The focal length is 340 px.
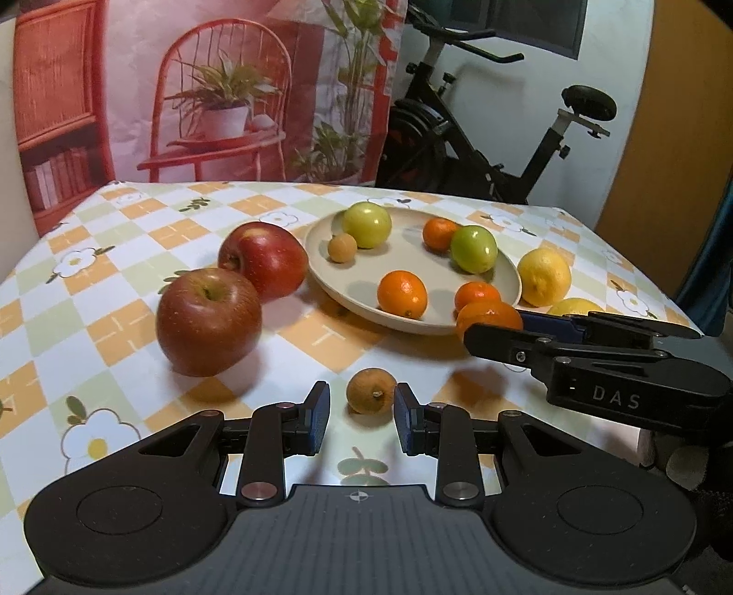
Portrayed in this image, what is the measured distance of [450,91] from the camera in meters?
1.349

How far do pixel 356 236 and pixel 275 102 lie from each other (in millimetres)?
770

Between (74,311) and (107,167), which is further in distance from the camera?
(107,167)

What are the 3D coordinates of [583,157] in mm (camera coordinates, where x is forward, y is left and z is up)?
(1131, -958, 651)

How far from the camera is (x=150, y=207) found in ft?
1.236

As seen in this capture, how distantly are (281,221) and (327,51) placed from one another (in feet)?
2.778

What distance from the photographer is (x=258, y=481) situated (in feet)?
0.211

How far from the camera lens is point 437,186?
137.2cm

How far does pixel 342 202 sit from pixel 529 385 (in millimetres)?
326

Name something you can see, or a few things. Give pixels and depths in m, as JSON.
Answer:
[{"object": "checkered tablecloth", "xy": [115, 330], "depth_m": 0.212}, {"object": "small brown fruit", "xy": [371, 390], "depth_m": 0.167}]

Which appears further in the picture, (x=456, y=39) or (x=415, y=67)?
(x=415, y=67)

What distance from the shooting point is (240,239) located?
223mm

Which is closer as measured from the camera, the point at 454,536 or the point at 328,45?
the point at 454,536

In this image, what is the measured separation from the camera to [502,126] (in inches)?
50.27

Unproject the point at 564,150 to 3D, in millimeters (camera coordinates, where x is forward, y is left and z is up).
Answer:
(960, -724, 564)

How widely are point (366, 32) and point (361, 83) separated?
0.671ft

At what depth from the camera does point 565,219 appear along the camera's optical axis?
1.864ft

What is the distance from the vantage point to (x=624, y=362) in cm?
11.1
